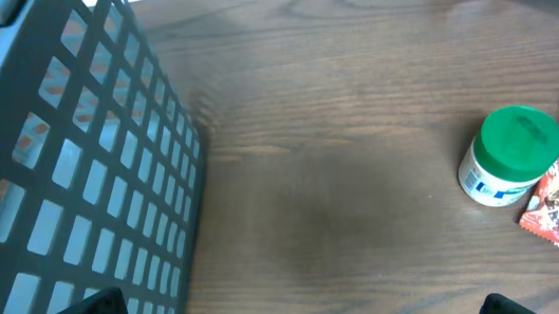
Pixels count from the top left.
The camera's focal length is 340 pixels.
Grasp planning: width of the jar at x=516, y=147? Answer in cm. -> 6.3
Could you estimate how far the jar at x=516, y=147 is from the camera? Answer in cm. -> 28.8
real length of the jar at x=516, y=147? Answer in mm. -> 99
